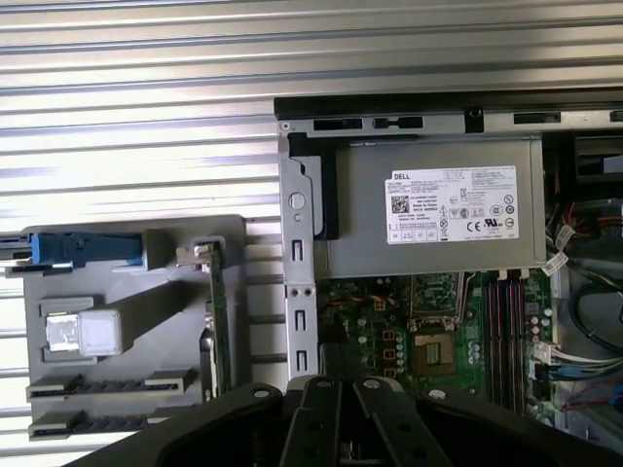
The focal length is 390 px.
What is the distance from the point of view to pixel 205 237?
1.110 ft

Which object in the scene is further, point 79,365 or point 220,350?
point 79,365

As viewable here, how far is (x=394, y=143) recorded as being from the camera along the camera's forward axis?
221mm

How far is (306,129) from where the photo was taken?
0.21 m

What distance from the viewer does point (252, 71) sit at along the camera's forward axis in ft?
1.22

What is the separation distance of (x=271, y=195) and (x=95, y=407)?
0.27 metres

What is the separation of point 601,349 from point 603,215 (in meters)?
0.13

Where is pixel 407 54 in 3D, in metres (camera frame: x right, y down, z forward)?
(0.093, -0.177, 0.371)

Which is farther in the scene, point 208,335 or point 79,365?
point 79,365

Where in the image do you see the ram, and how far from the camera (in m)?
(84, 390), 0.359 m

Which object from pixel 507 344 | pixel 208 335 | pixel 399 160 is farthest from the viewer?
pixel 507 344

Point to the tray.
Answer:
(156,326)

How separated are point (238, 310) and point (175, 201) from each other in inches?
4.86

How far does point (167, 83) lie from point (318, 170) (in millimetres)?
248

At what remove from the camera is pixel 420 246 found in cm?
22.3

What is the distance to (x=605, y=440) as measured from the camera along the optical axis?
0.34 metres

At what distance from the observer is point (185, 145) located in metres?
0.38

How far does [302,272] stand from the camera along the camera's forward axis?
20.7 centimetres

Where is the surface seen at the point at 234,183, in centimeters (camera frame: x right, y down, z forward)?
(-7.6, -5.3, 37.6)
